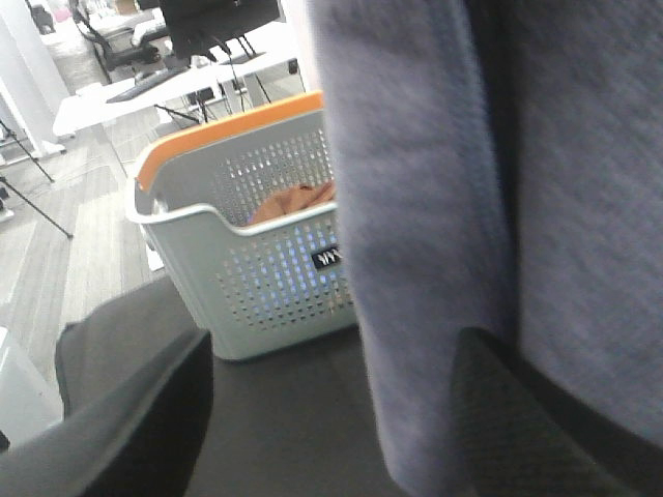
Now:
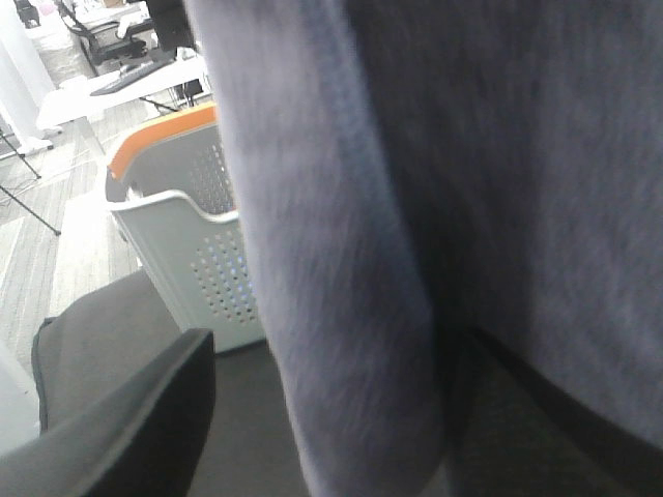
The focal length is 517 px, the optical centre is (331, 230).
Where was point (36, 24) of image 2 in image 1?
[50, 30]
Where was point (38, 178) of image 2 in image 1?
[52, 182]
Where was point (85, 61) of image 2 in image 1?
[98, 67]
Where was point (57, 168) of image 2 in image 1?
[70, 172]
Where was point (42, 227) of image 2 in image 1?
[55, 230]
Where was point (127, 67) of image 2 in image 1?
[142, 75]
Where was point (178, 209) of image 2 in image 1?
[206, 222]
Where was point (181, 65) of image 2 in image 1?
[196, 73]
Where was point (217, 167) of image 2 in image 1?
[237, 178]
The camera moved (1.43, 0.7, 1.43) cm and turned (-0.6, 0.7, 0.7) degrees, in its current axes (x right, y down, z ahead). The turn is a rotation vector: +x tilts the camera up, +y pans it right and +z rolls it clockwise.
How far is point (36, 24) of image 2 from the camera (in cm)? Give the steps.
In image 1: (50, 30)
Lens distortion: small
With the camera's turn undone = (50, 30) rotated by (0.6, -0.7, -0.7) degrees = (38, 26)
Parallax in x = 38 − 36 = 2 px, too small to triangulate
Estimated depth ≈ 472.2 cm
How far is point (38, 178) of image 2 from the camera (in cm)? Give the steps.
In image 1: (52, 182)
Lens distortion: small
With the camera's turn undone = (52, 182) rotated by (0.6, -0.7, -0.7) degrees = (43, 180)
Parallax in x = 43 − 38 = 5 px, too small to triangulate
Estimated depth ≈ 348.8 cm
